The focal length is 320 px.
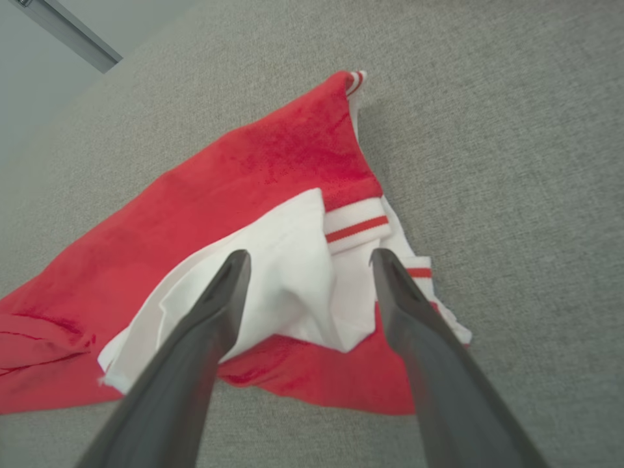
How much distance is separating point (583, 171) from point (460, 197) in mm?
42

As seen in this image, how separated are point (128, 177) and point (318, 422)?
0.216 m

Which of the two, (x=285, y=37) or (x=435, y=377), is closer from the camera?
(x=435, y=377)

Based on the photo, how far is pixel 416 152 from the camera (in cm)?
14.8

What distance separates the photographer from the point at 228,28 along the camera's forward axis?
23.5cm

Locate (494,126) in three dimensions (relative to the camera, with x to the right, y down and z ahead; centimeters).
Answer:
(7.7, -4.5, 13.5)

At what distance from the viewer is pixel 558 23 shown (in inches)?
5.15

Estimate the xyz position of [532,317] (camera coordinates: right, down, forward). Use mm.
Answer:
(79, 30, 116)

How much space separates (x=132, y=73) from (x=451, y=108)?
0.989ft

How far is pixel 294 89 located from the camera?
0.605 ft

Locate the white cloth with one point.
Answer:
[292,286]

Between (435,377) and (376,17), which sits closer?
(435,377)

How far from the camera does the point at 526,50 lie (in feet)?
0.441

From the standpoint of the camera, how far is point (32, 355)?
212mm

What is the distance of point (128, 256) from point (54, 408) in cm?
13.5

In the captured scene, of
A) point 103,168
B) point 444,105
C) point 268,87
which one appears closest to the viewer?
point 444,105

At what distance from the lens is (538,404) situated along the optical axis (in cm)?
11.1

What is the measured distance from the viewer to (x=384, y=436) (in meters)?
0.133
